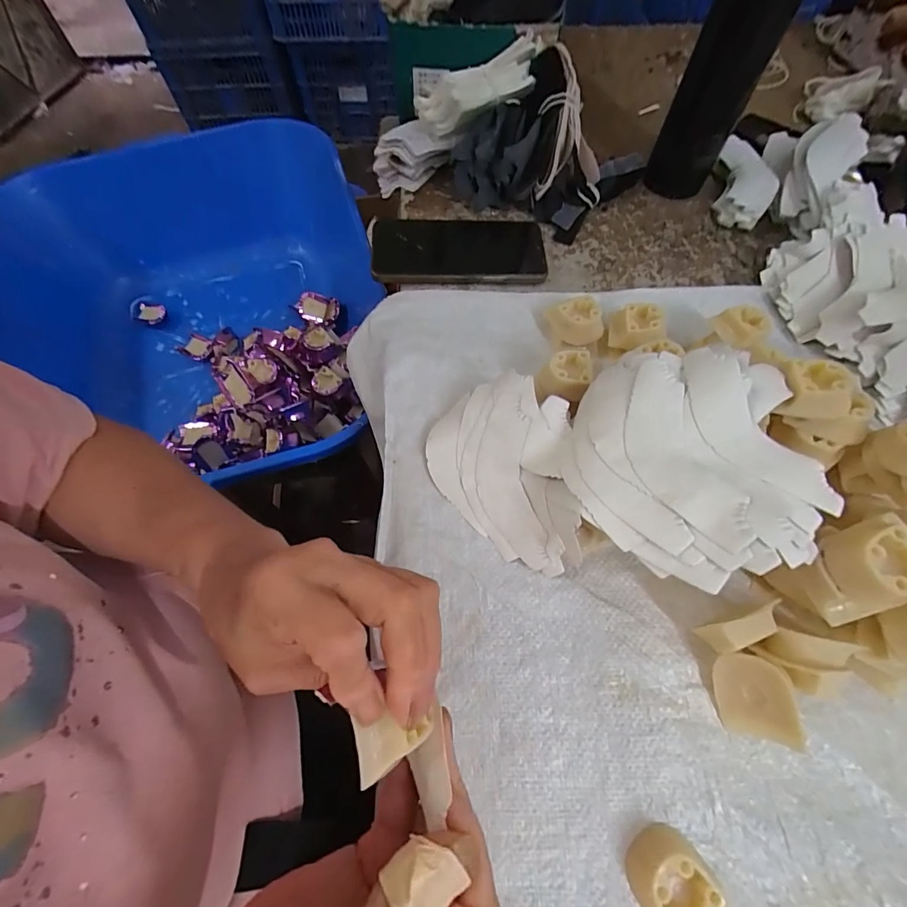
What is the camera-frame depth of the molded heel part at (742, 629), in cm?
25.2
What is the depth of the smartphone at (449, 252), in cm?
40.4
